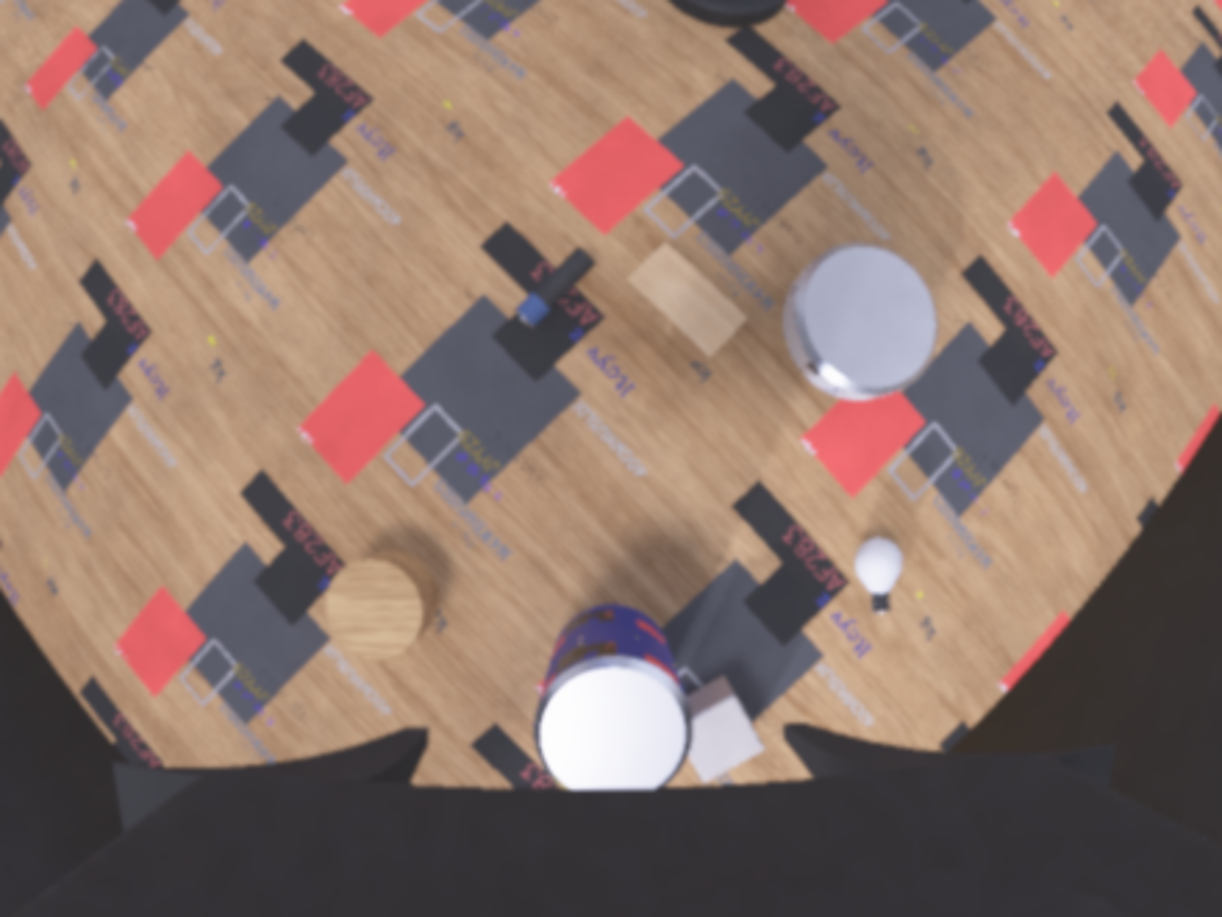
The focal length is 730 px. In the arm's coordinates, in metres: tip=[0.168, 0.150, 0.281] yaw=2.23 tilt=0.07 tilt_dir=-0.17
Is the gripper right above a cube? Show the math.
Cube: at (720, 729)
Where the gripper would land: (605, 577)
Gap right in the picture: about 0.062 m
Gap up in the picture: about -0.077 m
Picture right, in the arm's axes = (cos(yaw), sin(yaw)) = (cos(2.23), sin(2.23)) = (-0.612, 0.790)
Picture up, in the arm's axes = (-sin(yaw), cos(yaw)) = (-0.790, -0.612)
Move = gap right * picture right + gap up * picture up = 0.062 * (-0.612, 0.790) + (-0.077) * (-0.790, -0.612) = (0.023, 0.096) m
New position = tip + move = (0.168, 0.150) + (0.023, 0.096) = (0.191, 0.246) m
Distance to move = sqrt(0.023^2 + 0.096^2) = 0.099 m
Lined up (within 0.02 m)? 0.099 >= 0.02, so no
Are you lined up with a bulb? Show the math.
Bulb: at (879, 571)
Where the gripper would land: (605, 577)
Gap right in the picture: about 0.149 m
Gap up in the picture: about 0.006 m
Picture right, in the arm's axes = (cos(yaw), sin(yaw)) = (cos(2.23), sin(2.23)) = (-0.612, 0.790)
Picture up, in the arm's axes = (-sin(yaw), cos(yaw)) = (-0.790, -0.612)
Move = gap right * picture right + gap up * picture up = 0.149 * (-0.612, 0.790) + 0.006 * (-0.790, -0.612) = (-0.096, 0.114) m
New position = tip + move = (0.168, 0.150) + (-0.096, 0.114) = (0.072, 0.264) m
Distance to move = sqrt((-0.096)^2 + 0.114^2) = 0.149 m
Lined up (within 0.02 m)? 0.149 >= 0.02, so no
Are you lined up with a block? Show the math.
Block: at (684, 304)
Where the gripper would land: (605, 577)
Gap right in the picture: about 0.041 m
Gap up in the picture: about 0.146 m
Picture right, in the arm's axes = (cos(yaw), sin(yaw)) = (cos(2.23), sin(2.23)) = (-0.612, 0.790)
Picture up, in the arm's axes = (-sin(yaw), cos(yaw)) = (-0.790, -0.612)
Move = gap right * picture right + gap up * picture up = 0.041 * (-0.612, 0.790) + 0.146 * (-0.790, -0.612) = (-0.140, -0.057) m
New position = tip + move = (0.168, 0.150) + (-0.140, -0.057) = (0.028, 0.093) m
Distance to move = sqrt((-0.140)^2 + (-0.057)^2) = 0.151 m
Lined up (within 0.02 m)? 0.151 >= 0.02, so no
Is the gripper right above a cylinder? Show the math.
Cylinder: at (381, 604)
Where the gripper would land: (605, 577)
Gap right in the picture: about -0.117 m
Gap up in the picture: about -0.011 m
Picture right, in the arm's axes = (cos(yaw), sin(yaw)) = (cos(2.23), sin(2.23)) = (-0.612, 0.790)
Picture up, in the arm's axes = (-sin(yaw), cos(yaw)) = (-0.790, -0.612)
Move = gap right * picture right + gap up * picture up = -0.117 * (-0.612, 0.790) + (-0.011) * (-0.790, -0.612) = (0.080, -0.086) m
New position = tip + move = (0.168, 0.150) + (0.080, -0.086) = (0.248, 0.064) m
Distance to move = sqrt(0.080^2 + (-0.086)^2) = 0.117 m
Lined up (within 0.02 m)? 0.117 >= 0.02, so no
